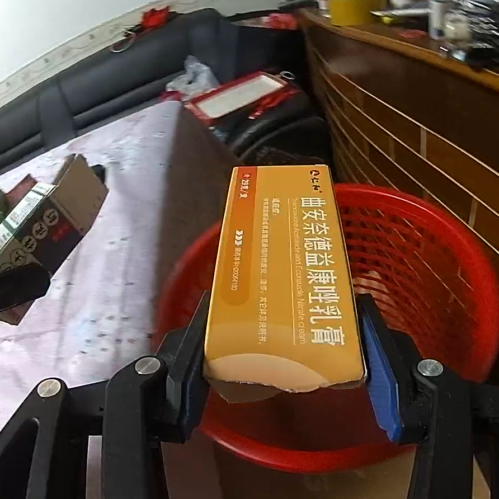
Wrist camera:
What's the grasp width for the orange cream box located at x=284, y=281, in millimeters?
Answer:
45mm.
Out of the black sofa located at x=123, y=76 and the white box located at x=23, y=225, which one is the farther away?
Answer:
The black sofa.
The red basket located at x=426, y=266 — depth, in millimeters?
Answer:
247mm.
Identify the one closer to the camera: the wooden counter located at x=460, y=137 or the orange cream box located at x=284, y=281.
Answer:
The orange cream box.
